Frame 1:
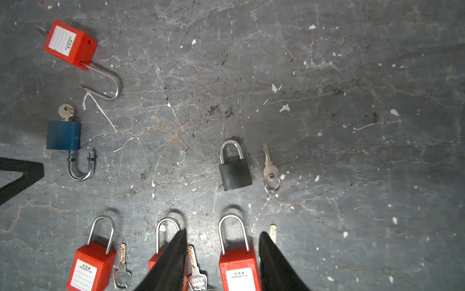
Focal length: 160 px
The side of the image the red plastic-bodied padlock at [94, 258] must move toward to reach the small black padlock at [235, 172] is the right.
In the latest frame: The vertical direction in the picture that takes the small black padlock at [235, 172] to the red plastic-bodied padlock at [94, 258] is down.
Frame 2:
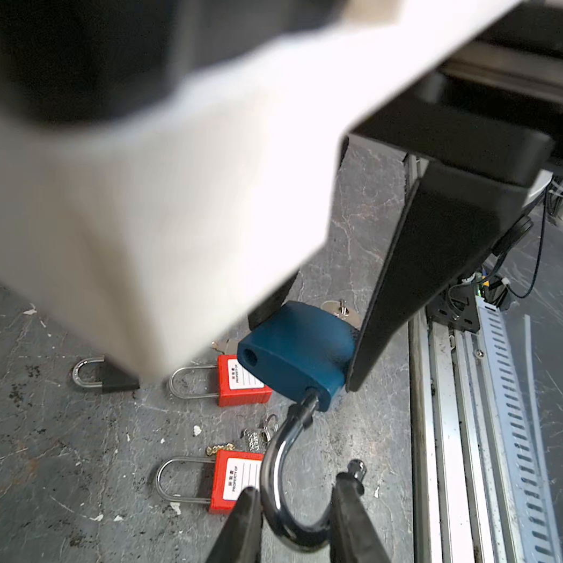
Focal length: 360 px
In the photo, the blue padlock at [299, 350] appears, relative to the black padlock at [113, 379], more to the right.
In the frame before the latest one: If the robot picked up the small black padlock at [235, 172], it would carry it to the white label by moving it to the left in the frame.
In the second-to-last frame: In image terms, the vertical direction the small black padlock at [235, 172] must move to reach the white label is up.
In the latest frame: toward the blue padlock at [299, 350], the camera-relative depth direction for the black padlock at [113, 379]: closer
